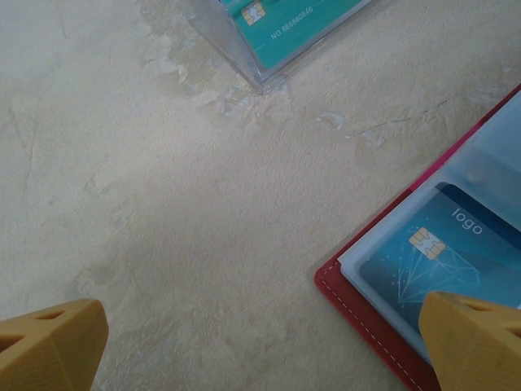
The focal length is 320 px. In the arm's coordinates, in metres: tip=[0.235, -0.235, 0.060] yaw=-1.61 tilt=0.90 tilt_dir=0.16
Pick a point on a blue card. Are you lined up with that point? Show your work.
Blue card: at (454, 248)
Going straight down, the gripper lands at: (284, 317)
Offset right in the image ≈ 0.067 m
Offset up in the image ≈ 0.024 m
Image right, in the arm's axes = (cos(yaw), sin(yaw)) = (cos(-1.61), sin(-1.61)) = (-0.039, -0.999)
Image up, in the arm's axes = (-sin(yaw), cos(yaw)) = (0.999, -0.039)
Move = offset right × image right + offset up × image up = 0.067 × (-0.039, -0.999) + 0.024 × (0.999, -0.039) = (0.021, -0.068) m
Goal = tip + move = (0.235, -0.235) + (0.021, -0.068) = (0.256, -0.303) m
Length of the move = √(0.021² + (-0.068)²) = 0.071 m
Lined up (within 0.02 m)? 0.071 ≥ 0.02, so no
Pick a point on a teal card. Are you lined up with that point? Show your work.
Teal card: at (278, 28)
Going straight down, the gripper lands at: (284, 317)
Offset right in the image ≈ 0.004 m
Offset up in the image ≈ 0.142 m
Image right, in the arm's axes = (cos(yaw), sin(yaw)) = (cos(-1.61), sin(-1.61)) = (-0.039, -0.999)
Image up, in the arm's axes = (-sin(yaw), cos(yaw)) = (0.999, -0.039)
Move = offset right × image right + offset up × image up = 0.004 × (-0.039, -0.999) + 0.142 × (0.999, -0.039) = (0.142, -0.010) m
Goal = tip + move = (0.235, -0.235) + (0.142, -0.010) = (0.377, -0.245) m
Length of the move = √(0.142² + (-0.010)²) = 0.142 m
Lined up (within 0.02 m)? 0.142 ≥ 0.02, so no
